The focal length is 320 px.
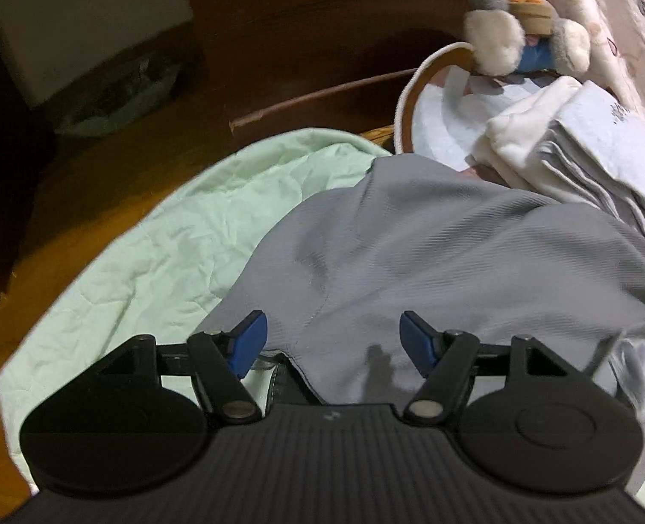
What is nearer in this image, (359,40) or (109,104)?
(359,40)

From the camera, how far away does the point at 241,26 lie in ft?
0.805

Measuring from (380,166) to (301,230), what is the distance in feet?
0.273

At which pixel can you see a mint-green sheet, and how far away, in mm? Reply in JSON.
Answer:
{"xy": [156, 235], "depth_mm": 312}

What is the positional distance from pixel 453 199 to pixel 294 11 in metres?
0.248

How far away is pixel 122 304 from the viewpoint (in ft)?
0.950

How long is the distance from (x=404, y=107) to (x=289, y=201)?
17.0 centimetres

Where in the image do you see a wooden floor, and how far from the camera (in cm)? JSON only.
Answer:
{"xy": [92, 150], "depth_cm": 50.3}

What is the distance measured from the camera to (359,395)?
0.181 metres

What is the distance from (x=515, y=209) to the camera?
0.759 ft

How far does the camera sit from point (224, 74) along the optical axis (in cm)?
28.4

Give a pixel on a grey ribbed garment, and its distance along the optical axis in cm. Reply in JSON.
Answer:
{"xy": [433, 256], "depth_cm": 22.7}

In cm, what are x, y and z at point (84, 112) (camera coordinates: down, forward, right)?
(-30.0, 46.8, -50.0)

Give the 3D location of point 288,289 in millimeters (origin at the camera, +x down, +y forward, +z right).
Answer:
(21, 235, -25)

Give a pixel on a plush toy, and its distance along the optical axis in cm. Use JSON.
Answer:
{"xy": [519, 26], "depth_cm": 32.3}

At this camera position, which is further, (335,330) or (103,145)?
(103,145)

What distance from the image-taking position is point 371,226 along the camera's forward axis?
9.68 inches

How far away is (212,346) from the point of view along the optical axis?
0.298 feet

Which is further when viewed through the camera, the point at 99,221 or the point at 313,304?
the point at 99,221

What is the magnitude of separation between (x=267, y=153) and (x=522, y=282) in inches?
11.36

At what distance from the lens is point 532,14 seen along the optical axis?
1.035 feet
